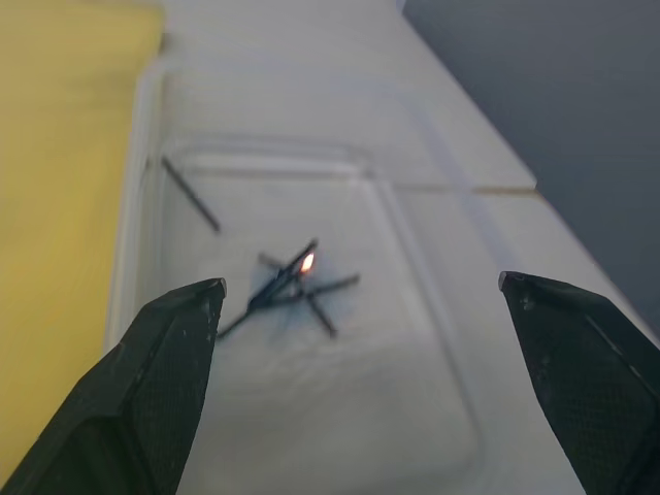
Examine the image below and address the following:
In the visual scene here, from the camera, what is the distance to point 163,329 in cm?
7.0

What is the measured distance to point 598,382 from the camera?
0.067 m

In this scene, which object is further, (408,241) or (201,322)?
(408,241)

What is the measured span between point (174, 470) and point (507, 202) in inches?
10.77

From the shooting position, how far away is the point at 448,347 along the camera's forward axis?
18.0 centimetres

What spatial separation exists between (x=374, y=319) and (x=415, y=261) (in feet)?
0.143

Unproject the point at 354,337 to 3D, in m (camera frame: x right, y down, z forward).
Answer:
(0.010, 0.041, 0.173)

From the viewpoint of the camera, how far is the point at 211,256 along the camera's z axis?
17.4 cm

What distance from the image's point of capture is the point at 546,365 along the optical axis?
0.271ft

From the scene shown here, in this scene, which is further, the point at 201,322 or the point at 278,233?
the point at 278,233

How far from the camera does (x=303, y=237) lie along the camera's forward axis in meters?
0.200

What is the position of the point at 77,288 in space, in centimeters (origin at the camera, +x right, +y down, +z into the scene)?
(-9.4, 1.7, 14.6)

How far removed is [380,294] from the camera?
7.53 inches

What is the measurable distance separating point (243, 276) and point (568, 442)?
0.132 metres

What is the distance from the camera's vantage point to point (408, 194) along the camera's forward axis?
24.7cm

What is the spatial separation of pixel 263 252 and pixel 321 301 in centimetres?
3.5

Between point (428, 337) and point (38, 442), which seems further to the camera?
point (428, 337)
